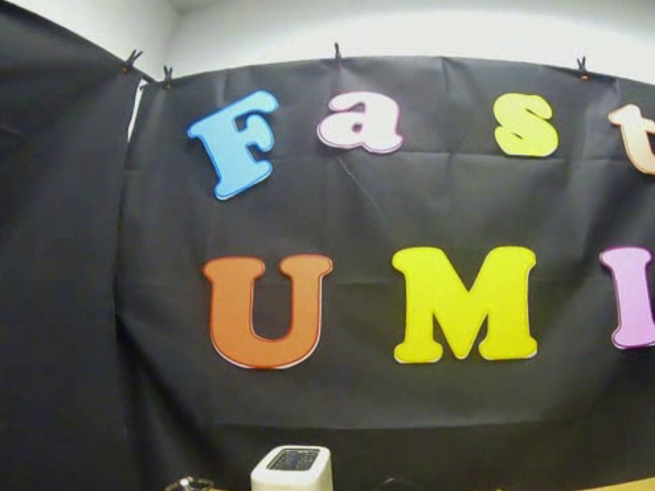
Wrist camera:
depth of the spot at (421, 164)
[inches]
39.6 inches
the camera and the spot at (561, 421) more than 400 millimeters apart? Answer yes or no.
Yes
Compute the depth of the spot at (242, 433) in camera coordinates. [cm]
86.4 centimeters
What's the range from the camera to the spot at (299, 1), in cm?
179.7 centimeters
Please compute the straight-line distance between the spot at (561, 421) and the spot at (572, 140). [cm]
81.5 centimeters
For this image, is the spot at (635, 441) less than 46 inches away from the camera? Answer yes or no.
Yes
